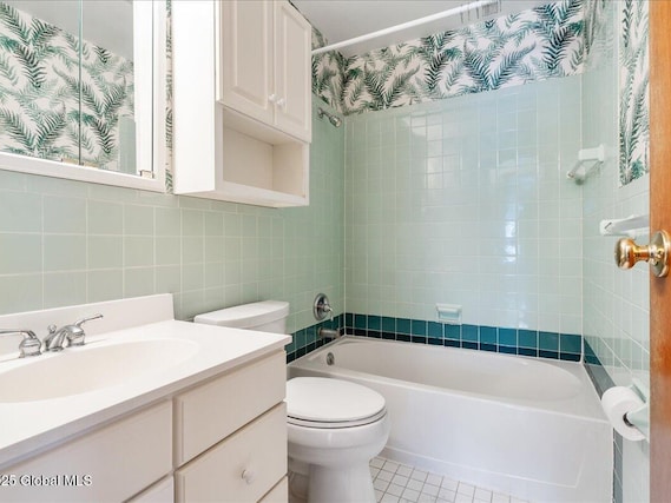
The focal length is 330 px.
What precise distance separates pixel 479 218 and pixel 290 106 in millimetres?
1345

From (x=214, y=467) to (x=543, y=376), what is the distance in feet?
6.01

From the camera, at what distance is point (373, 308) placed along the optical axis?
2.45 metres

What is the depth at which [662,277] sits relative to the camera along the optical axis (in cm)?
45

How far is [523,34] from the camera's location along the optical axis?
1.96 m

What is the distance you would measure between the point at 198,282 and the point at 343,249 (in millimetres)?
1323

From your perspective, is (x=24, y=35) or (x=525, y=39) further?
(x=525, y=39)

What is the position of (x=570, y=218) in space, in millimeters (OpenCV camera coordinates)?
(1362, -191, 1874)

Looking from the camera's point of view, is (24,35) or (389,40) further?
(389,40)

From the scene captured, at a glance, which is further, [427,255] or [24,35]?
[427,255]

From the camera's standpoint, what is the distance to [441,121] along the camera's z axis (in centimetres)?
220

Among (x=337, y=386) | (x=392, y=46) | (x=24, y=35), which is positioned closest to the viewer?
(x=24, y=35)

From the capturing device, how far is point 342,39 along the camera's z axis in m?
2.30

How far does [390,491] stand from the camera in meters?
1.47

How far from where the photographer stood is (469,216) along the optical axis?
2120 mm

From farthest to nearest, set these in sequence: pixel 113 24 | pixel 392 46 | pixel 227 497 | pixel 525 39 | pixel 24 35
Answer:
pixel 392 46, pixel 525 39, pixel 113 24, pixel 24 35, pixel 227 497

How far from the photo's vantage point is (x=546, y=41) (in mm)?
1910

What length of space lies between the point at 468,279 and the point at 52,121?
2109mm

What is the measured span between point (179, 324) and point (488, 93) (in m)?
2.15

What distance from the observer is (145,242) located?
46.9 inches

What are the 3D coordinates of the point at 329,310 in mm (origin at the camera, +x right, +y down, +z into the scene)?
(-36, 395, 2228)

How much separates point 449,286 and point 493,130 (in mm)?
1035

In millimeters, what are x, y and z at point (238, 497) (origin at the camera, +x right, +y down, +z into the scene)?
(-231, 593, 811)
